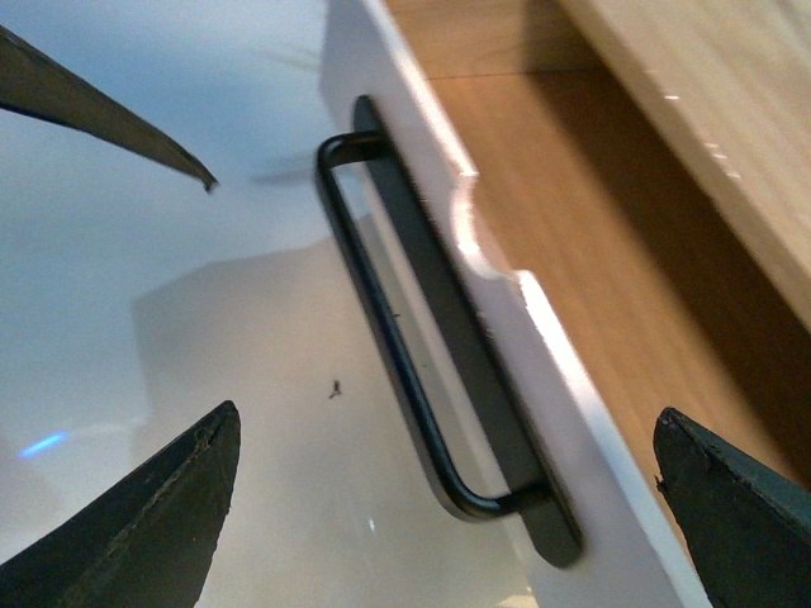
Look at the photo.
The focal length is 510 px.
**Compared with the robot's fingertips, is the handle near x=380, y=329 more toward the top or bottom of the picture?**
Top

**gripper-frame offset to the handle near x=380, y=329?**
17 millimetres to the left, 22 millimetres down and 69 millimetres forward

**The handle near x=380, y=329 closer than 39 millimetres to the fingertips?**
No

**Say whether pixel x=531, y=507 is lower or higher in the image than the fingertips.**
Lower

